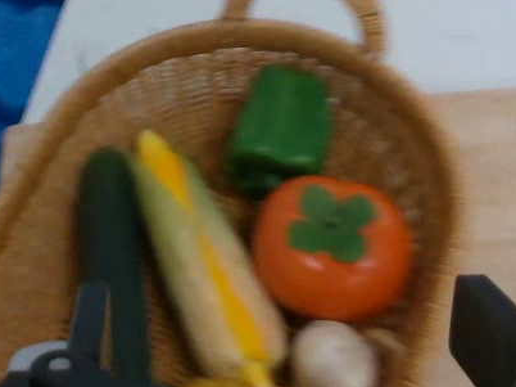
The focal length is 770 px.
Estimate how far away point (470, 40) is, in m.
0.59
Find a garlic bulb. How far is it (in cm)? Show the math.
Location: (335, 365)
Edges: (292, 363), (378, 363)
Size in pixels = 378 − 292 = 86 px
Actual size ≈ 4.6 cm
Depth = focal length × actual size ÷ size in pixels = 770 × 4.6 ÷ 86 = 41.2 cm
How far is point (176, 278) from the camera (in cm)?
46.5
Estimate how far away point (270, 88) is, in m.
0.50
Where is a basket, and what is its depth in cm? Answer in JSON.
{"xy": [179, 82], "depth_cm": 54.8}
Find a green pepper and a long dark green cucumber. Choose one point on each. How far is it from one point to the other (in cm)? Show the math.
Green pepper: pixel (281, 136), depth ≈ 47.8 cm
Long dark green cucumber: pixel (109, 228), depth ≈ 48.8 cm
Offset in the image plane ≈ 12.1 cm
Depth offset = 48.8 − 47.8 = 1.0 cm
Straight-line distance = √(offset in the image plane² + depth offset²) = √(12.1² + 1.0²) = 12.1 cm
